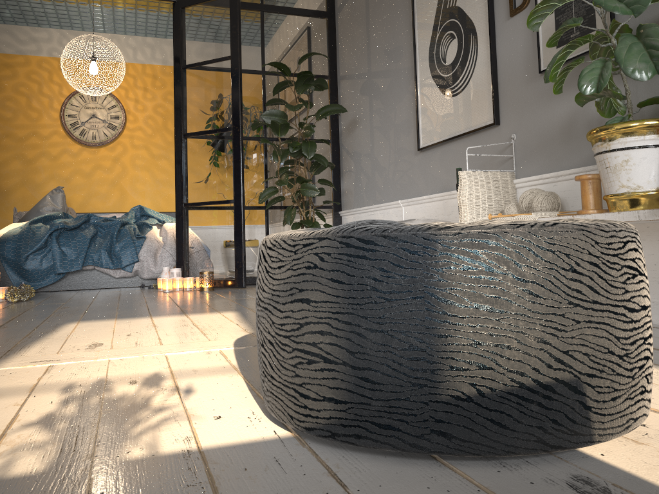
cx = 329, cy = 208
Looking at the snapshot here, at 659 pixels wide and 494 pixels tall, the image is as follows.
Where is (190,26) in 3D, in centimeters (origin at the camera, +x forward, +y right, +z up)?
(455, -111, 146)

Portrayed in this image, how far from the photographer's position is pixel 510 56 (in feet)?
9.13

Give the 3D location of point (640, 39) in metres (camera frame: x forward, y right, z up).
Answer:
(1.75, 0.95, 0.52)

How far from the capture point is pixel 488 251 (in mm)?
789

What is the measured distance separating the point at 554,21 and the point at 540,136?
1.63 feet

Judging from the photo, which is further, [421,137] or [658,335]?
[421,137]

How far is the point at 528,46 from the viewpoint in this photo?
104 inches

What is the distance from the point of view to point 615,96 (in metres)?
1.94

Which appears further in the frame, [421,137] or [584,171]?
[421,137]

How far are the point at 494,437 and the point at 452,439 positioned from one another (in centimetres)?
6

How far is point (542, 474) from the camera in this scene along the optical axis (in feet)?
2.48

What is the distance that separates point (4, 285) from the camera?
4.51 m

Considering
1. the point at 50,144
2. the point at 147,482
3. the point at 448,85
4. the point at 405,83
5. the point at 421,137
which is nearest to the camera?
the point at 147,482

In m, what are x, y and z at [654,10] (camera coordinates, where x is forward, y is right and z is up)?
(2.02, 1.15, 0.70)

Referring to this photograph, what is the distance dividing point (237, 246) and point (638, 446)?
3584 millimetres

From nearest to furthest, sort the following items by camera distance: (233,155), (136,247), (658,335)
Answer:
(658,335) < (233,155) < (136,247)

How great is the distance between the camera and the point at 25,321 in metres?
2.65

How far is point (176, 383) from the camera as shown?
4.40ft

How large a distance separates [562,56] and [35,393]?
178 centimetres

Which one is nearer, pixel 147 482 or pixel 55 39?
pixel 147 482

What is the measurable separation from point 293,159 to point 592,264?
13.6 ft

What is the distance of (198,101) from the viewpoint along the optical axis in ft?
14.7

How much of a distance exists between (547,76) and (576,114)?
22.1 inches
